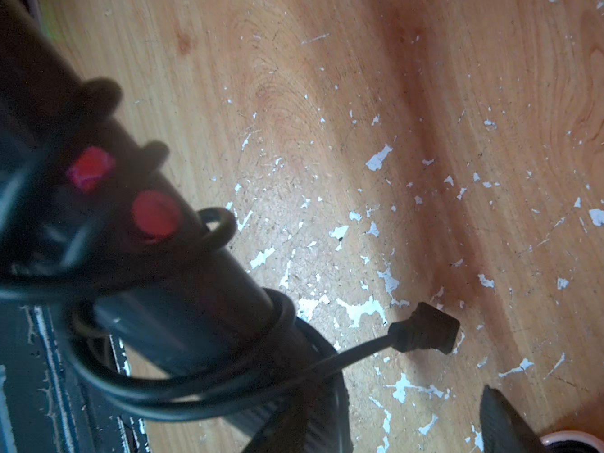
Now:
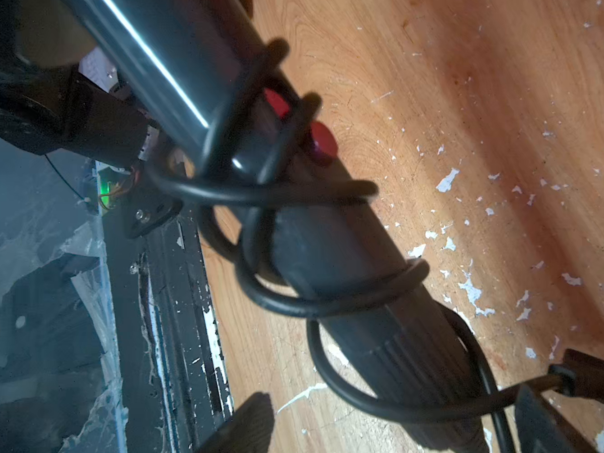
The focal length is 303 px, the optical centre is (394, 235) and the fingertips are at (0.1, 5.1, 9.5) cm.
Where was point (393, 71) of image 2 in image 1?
[331, 7]
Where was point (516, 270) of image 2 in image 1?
[436, 265]
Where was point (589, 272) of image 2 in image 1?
[503, 276]
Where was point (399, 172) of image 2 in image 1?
[327, 139]
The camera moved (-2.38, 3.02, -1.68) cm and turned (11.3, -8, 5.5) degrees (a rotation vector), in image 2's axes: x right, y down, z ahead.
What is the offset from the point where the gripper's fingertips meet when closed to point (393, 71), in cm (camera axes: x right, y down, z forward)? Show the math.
In image 1: (331, 7)
Lens distortion: small
With the camera's turn undone = (331, 7) rotated by (-11.3, 8, -5.5) degrees = (363, 97)
Parallax in x = 363 - 393 = -30 px
Pixels from centre = 363 - 394 = -31 px
Depth = (focal length * move right - pixels from centre * move ahead) / parallax = (303 * (-2.38) - (-31) * (-1.68)) / (-30) = (-721.14 - 52.08) / (-30) = -773.22 / (-30) = 25.8 cm
Right of the camera: about -0.1 cm
Down from the camera: about -13.0 cm
From the fingertips = (right, down, depth) - fingertips = (-0.1, -13.0, 25.8) - (0.1, 5.1, 9.5) = (-0.2, -18.1, 16.3) cm
Between the fingers? no
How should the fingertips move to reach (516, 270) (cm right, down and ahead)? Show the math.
In image 1: (436, 265)
Lens distortion: small
With the camera's turn undone = (436, 265) rotated by (-11.3, 8, -5.5) degrees = (489, 323)
Parallax in y = 323 - 270 = 53 px
Pixels from centre = 323 - 235 = 88 px
Depth = (focal length * move down - pixels from centre * move ahead) / parallax = (303 * 3.02 - 88 * (-1.68)) / 53 = (915.06 - (-147.84)) / 53 = 1062.9 / 53 = 20.1 cm
Right of the camera = (x - centre x) * depth / focal length = (516 - 394) * 20.1 / 303 = 8.1 cm
Down from the camera = (y - centre y) * depth / focal length = (270 - 235) * 20.1 / 303 = 2.3 cm
From the fingertips = (right, down, depth) - fingertips = (8.1, 2.3, 20.1) - (0.1, 5.1, 9.5) = (8.0, -2.8, 10.6) cm
Between the fingers? no
